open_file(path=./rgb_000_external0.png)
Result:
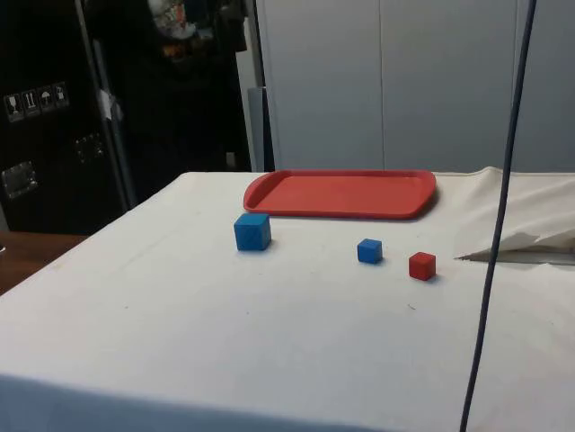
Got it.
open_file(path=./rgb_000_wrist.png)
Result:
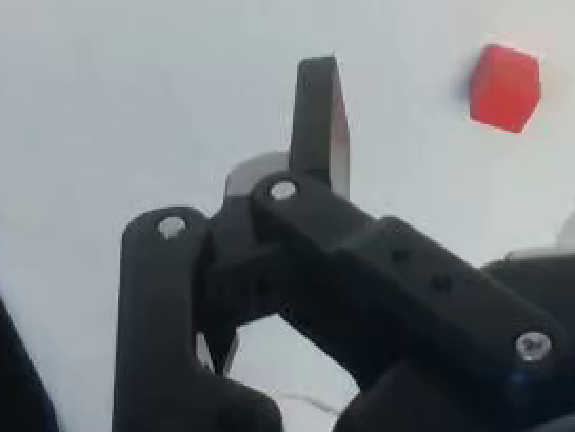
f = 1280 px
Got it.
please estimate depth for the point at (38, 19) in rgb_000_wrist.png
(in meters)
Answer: 0.668 m
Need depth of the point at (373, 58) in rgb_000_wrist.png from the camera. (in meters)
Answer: 0.667 m
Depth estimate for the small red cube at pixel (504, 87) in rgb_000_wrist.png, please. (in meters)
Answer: 0.632 m
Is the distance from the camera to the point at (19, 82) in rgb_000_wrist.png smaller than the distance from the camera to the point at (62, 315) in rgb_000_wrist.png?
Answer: yes
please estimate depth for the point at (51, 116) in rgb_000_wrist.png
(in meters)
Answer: 0.716 m
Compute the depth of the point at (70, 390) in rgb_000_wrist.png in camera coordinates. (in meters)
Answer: 0.901 m
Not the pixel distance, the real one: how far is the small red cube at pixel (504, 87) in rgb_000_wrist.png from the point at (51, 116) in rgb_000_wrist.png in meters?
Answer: 0.251 m
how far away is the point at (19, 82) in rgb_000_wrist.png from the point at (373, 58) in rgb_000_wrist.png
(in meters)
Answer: 0.191 m
